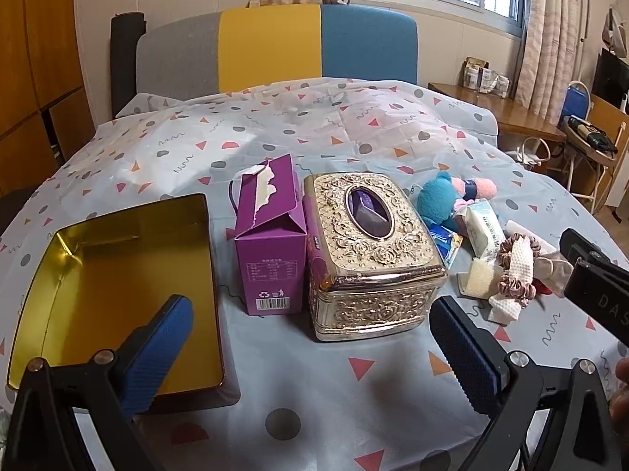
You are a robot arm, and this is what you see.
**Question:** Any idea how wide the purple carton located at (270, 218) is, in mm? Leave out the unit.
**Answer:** 57

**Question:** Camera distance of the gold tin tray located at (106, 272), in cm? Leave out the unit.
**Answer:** 32.6

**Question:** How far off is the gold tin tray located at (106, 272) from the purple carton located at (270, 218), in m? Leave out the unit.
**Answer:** 0.297

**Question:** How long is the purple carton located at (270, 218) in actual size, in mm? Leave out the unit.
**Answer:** 162

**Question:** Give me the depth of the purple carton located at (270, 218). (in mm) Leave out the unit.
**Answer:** 218

